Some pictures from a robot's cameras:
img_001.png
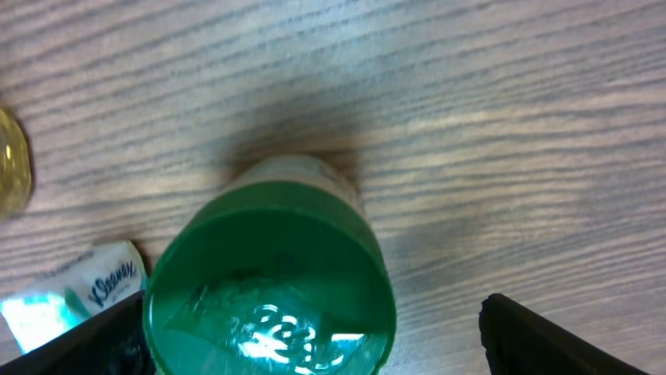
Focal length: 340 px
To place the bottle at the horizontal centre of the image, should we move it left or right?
right

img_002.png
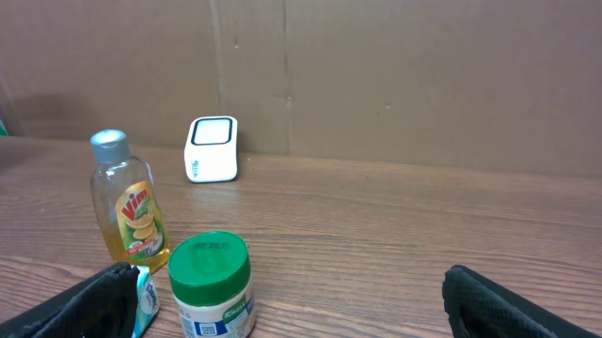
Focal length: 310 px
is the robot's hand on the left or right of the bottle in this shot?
right

